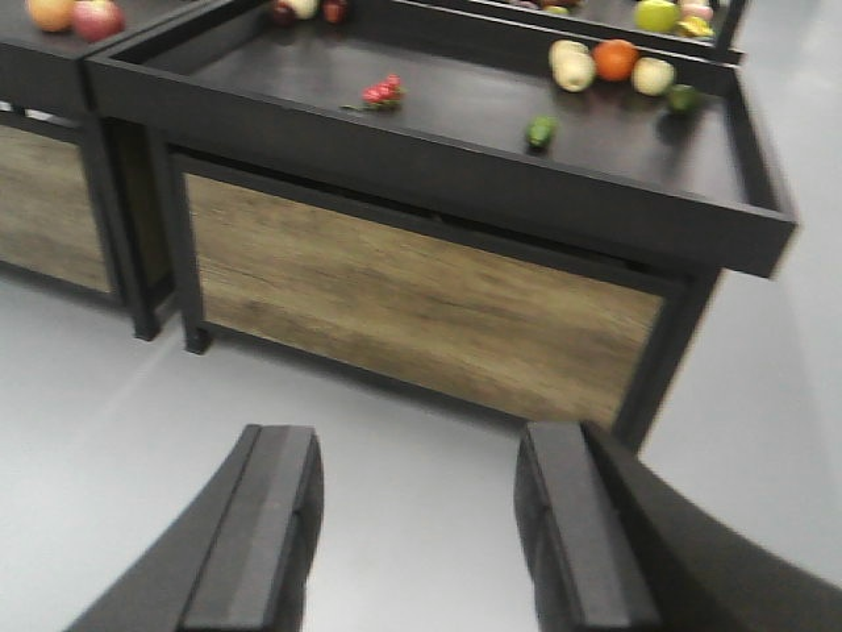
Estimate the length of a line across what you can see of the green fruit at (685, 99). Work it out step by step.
Actual span: about 6.8 cm
Endpoints: (667, 99), (700, 99)
Span in the image = 700 - 667 = 33 px
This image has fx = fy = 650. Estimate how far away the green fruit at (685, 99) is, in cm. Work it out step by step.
Depth = focal length * actual span / span in the image = 650 * 6.8 / 33 = 133.9 cm
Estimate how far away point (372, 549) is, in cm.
125.3
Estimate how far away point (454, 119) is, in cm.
124.2
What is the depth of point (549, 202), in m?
1.007
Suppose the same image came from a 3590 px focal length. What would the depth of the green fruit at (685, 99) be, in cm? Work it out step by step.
Depth = focal length * actual span / span in the image = 3590 * 6.8 / 33 = 739.8 cm
